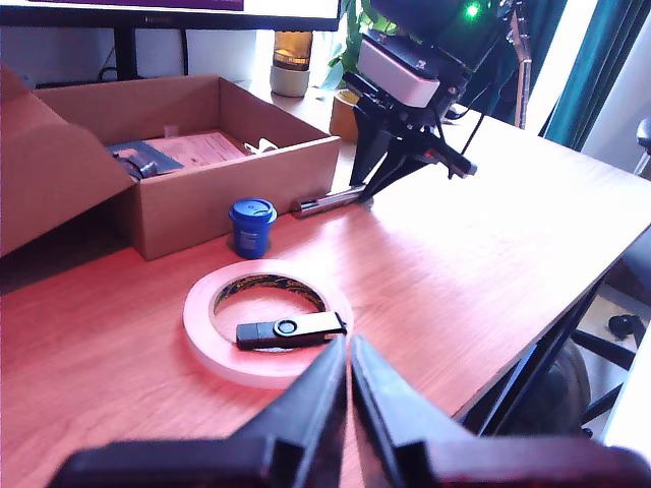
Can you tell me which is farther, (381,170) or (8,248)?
(381,170)

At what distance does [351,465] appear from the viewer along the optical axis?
0.25 metres

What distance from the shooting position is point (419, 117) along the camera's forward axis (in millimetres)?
423

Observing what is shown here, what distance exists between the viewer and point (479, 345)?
340 mm

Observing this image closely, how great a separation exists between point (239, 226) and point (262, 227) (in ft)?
0.06

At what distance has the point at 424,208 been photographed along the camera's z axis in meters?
0.51

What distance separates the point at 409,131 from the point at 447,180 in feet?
0.51

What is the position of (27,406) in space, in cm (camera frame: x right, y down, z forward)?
(-16.3, 8.1, 24.3)

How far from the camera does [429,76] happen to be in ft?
1.19

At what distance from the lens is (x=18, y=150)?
0.26 meters

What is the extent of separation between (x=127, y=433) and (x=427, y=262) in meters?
0.28

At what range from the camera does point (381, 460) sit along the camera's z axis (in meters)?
0.09

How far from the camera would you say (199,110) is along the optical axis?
55.3cm

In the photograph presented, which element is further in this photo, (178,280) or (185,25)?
(185,25)

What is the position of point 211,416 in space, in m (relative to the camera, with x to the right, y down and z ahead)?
(-0.069, 0.090, 0.255)

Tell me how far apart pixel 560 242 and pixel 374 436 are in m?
0.47

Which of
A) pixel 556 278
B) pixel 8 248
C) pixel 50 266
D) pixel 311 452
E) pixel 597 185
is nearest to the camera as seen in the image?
pixel 311 452

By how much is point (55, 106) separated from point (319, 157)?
25.8 centimetres

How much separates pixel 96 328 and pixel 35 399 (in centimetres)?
5.6

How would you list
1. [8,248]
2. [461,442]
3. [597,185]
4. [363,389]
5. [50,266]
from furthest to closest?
[597,185] > [50,266] > [8,248] > [363,389] > [461,442]

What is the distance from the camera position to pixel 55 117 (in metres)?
0.37

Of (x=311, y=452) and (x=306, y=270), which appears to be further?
(x=306, y=270)

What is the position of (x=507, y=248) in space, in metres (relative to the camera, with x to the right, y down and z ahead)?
(0.171, -0.005, 0.463)
